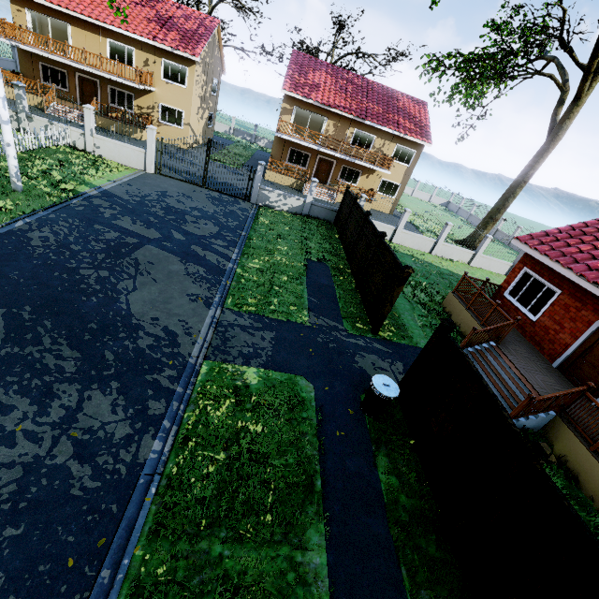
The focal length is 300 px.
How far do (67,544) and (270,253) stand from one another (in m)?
10.9

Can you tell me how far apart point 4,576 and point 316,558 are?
3.98 meters

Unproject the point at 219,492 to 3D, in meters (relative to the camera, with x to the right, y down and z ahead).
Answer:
(-1.33, 3.21, 4.97)

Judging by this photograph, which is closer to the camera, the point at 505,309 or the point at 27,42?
the point at 505,309

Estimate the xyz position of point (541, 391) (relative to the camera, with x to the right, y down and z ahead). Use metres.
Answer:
(7.07, 2.69, 8.75)

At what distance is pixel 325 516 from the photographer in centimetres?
507

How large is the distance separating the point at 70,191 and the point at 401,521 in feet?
53.4

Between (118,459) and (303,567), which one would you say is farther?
(118,459)

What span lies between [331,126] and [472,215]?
2683 cm

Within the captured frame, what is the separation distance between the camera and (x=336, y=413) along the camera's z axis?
6977 mm

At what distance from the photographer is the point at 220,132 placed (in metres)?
41.7

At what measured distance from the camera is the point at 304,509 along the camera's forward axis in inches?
200

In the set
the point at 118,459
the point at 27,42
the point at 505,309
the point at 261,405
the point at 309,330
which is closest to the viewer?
the point at 118,459

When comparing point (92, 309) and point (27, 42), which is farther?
point (27, 42)

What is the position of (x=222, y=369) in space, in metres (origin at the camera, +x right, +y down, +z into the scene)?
(-1.86, 1.68, 7.20)

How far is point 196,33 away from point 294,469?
3158 centimetres

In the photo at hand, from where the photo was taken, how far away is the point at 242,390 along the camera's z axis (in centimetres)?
681

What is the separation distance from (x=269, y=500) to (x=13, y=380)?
5.14 metres

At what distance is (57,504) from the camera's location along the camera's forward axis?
428cm

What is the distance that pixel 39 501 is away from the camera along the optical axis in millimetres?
4250

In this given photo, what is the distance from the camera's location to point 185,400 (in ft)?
20.4

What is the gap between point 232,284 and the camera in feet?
34.5

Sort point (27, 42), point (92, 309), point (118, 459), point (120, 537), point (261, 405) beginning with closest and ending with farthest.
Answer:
point (120, 537)
point (118, 459)
point (261, 405)
point (92, 309)
point (27, 42)
